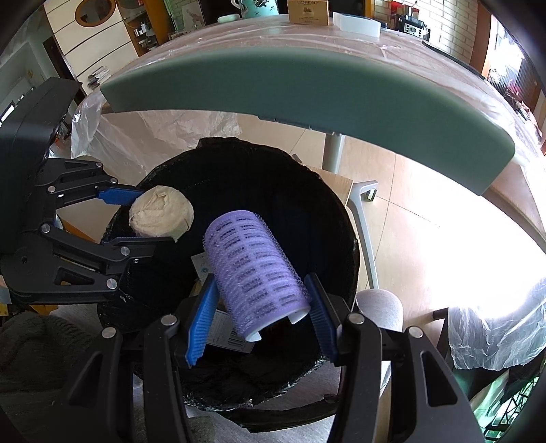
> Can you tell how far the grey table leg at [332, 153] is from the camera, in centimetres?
60.7 cm
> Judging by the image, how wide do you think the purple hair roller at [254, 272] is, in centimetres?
4.0 cm
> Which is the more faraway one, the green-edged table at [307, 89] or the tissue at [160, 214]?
The tissue
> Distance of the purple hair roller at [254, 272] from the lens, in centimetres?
10.1 cm
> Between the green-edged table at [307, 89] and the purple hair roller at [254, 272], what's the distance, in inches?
3.5 in
